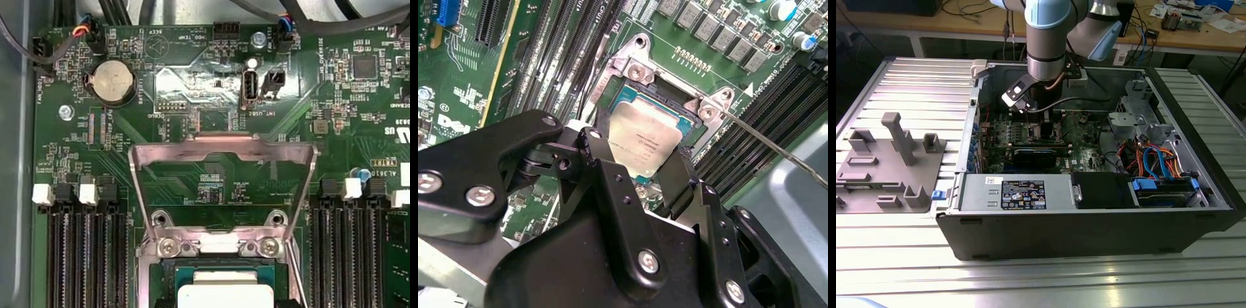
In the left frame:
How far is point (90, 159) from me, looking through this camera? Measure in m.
~0.167m
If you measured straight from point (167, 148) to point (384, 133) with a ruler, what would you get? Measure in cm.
~11.4cm
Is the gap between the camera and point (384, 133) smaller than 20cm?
Yes
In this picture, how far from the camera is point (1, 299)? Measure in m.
~0.142m
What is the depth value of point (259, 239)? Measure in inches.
~6.1in
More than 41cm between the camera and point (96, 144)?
No
